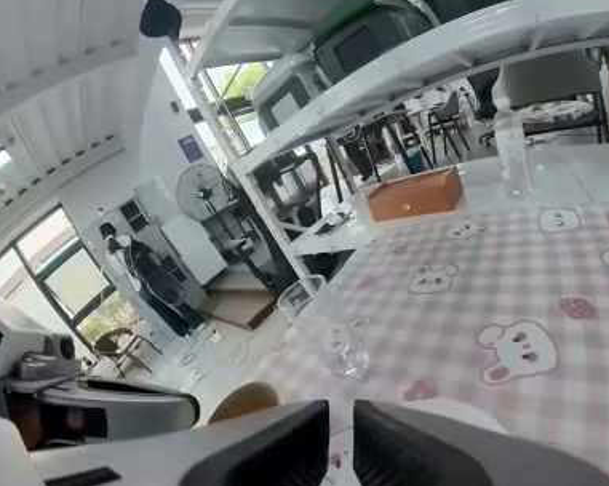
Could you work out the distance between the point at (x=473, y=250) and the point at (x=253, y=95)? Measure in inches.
37.1 inches
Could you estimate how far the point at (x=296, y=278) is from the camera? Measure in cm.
138.4 centimetres
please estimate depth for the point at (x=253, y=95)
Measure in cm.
90.2 centimetres
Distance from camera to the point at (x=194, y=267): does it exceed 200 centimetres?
Yes
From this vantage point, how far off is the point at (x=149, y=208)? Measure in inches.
131.2 inches
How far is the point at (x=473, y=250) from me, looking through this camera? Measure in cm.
36.0 centimetres
